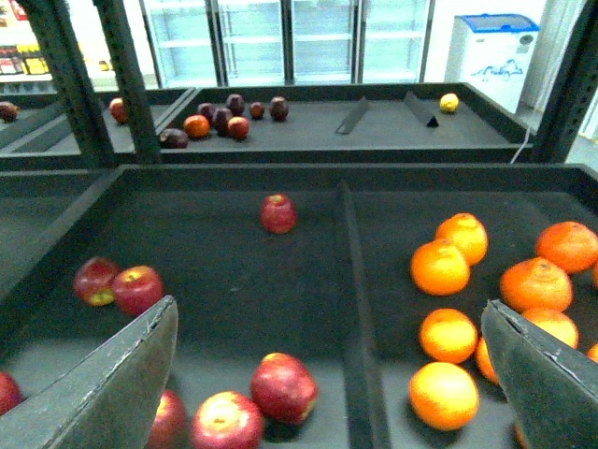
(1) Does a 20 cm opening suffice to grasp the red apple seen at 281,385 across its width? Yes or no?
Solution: Yes
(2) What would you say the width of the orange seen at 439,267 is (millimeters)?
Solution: 94 mm
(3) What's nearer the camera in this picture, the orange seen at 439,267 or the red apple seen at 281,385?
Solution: The red apple
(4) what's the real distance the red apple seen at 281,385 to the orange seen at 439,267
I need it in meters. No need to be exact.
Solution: 0.32 m
